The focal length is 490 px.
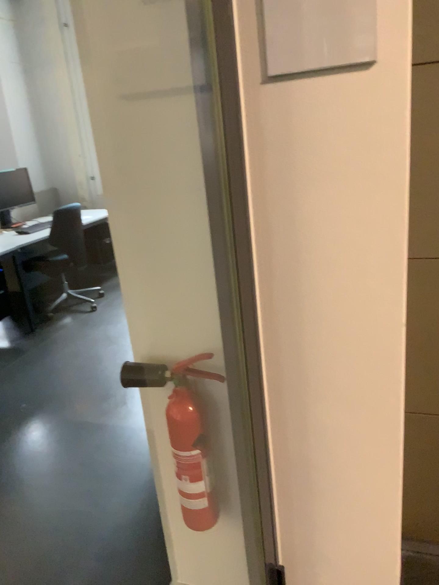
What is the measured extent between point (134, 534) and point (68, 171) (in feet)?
5.14

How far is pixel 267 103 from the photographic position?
102cm

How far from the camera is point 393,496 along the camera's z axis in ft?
4.12

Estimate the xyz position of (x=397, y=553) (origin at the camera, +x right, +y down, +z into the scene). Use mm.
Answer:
(488, 726, 1330)

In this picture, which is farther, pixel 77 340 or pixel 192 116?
pixel 77 340

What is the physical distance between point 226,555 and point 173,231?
102cm

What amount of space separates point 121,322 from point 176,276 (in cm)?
127

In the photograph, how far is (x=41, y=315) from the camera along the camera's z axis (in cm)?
256

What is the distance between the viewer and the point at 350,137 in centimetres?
99

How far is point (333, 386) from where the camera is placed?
119 cm

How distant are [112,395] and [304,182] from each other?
78.4 inches

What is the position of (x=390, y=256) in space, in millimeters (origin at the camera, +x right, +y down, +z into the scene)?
(367, -64, 1039)

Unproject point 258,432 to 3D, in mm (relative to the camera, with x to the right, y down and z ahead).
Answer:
(106, 387, 1297)

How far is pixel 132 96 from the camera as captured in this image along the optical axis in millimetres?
1115

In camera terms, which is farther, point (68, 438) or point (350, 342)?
point (68, 438)

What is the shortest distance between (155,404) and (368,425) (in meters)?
0.57

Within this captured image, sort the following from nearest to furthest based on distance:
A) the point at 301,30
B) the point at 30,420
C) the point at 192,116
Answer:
the point at 301,30 < the point at 192,116 < the point at 30,420

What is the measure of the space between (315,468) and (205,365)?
40 centimetres

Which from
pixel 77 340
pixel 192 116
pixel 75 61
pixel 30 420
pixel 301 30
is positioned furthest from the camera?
pixel 30 420

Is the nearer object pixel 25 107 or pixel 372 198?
pixel 372 198

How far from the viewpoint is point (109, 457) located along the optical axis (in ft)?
7.88

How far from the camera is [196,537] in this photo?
152 centimetres

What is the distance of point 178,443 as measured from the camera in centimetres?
131
